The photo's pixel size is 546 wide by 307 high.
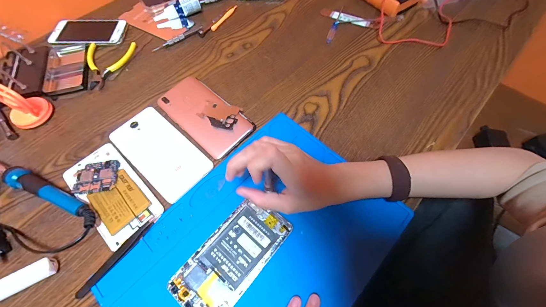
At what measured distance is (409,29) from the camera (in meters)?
0.475

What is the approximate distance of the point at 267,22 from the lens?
487 millimetres

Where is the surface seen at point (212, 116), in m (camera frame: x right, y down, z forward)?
(-0.091, -0.056, 0.364)

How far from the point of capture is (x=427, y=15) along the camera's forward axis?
493 mm

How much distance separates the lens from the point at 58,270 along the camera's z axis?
283 millimetres

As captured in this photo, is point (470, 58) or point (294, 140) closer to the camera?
point (294, 140)

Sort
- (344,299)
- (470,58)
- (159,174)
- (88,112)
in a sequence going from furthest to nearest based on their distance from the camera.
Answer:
1. (470,58)
2. (88,112)
3. (159,174)
4. (344,299)

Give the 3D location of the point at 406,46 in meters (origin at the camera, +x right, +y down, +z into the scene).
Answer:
(0.248, -0.199, 0.453)

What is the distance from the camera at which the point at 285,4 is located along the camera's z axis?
512 millimetres

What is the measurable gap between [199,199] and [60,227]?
6.88 inches

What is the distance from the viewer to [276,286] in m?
0.270

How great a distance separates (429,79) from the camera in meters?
0.409

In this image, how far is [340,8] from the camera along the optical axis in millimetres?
501

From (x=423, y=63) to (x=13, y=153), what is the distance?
0.670 metres

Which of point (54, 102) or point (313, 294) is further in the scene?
point (54, 102)

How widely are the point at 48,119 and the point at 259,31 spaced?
15.22 inches

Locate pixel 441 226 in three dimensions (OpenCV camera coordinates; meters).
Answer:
(0.260, 0.113, 0.376)

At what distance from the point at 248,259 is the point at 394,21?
0.511 metres

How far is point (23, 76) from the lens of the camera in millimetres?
408

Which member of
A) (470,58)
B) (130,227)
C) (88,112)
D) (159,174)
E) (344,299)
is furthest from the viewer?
(470,58)

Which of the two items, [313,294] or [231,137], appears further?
[231,137]

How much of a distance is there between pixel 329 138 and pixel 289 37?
0.234m

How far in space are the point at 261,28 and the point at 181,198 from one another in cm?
35.7
